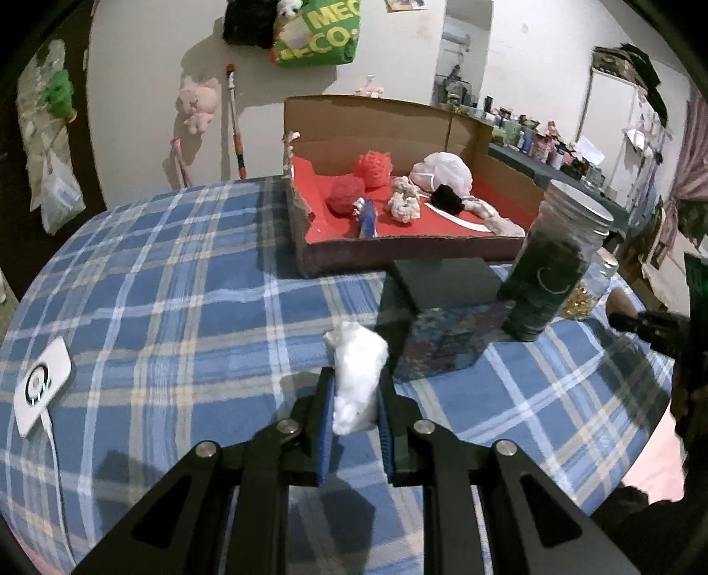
Can you see a black box?
Answer: yes
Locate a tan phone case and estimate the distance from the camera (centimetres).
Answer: I'd need a view that shows the tan phone case, and this one doesn't.
In terms of distance to the camera, which is greater: the spot at pixel (434,338) or the red-lined cardboard box at (398,248)?
Answer: the red-lined cardboard box at (398,248)
Give a pixel on a white cotton wad, and its distance along the optical axis in centimetres.
Answer: (357,376), 11.0 centimeters
Ranking the spot at pixel (576,337) and the spot at pixel (290,480) by distance from the camera, which comes out farther?
Answer: the spot at pixel (576,337)
Checking: how far is the spot at pixel (318,287) from my camera right now, in centimetres?
Answer: 21.9 centimeters
